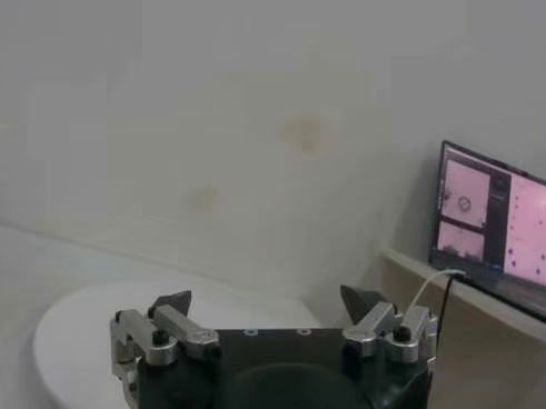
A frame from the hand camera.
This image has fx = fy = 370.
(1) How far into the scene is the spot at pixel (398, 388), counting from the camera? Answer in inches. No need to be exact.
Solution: Roughly 5 inches.
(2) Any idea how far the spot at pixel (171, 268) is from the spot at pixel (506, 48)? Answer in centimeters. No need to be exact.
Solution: My estimate is 85 centimeters.
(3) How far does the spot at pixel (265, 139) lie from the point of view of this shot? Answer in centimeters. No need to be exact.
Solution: The depth is 70 centimeters.
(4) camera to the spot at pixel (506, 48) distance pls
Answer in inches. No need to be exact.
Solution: 33 inches or so.
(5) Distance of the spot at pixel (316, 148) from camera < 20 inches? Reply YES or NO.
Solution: NO
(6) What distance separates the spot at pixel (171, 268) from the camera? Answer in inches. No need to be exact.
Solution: 27 inches or so.
